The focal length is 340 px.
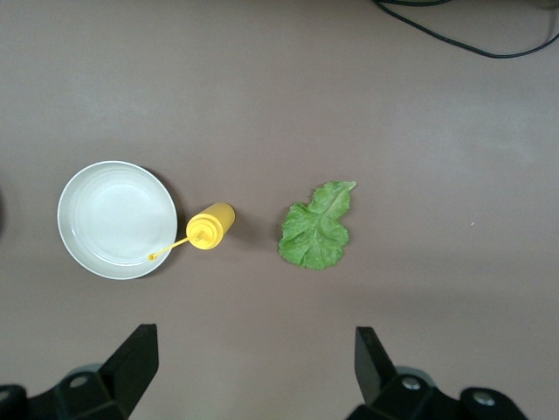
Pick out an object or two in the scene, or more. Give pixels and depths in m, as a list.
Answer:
- lettuce [315, 231]: 0.570 m

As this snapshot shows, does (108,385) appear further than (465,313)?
No

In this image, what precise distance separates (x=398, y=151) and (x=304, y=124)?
0.17 meters

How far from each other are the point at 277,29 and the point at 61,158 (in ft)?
1.37

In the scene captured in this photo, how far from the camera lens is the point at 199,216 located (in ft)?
1.45

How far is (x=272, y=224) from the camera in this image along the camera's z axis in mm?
584

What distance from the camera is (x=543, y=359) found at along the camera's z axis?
618 mm

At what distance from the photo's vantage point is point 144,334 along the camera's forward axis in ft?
0.45

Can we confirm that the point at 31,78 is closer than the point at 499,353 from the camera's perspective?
Yes

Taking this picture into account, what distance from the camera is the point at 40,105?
21.78 inches

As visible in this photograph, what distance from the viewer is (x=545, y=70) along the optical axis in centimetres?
54.8

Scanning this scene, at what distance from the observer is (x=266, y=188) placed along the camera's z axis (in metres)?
0.57

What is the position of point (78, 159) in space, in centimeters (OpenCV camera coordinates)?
(-34.3, -8.8, 56.6)

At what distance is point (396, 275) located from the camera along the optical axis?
1.955 ft

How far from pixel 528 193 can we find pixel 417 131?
0.23 m

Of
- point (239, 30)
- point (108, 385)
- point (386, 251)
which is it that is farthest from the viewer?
point (386, 251)

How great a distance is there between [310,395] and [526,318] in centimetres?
41.7

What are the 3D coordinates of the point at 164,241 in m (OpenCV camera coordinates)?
(-0.199, 0.050, 0.574)
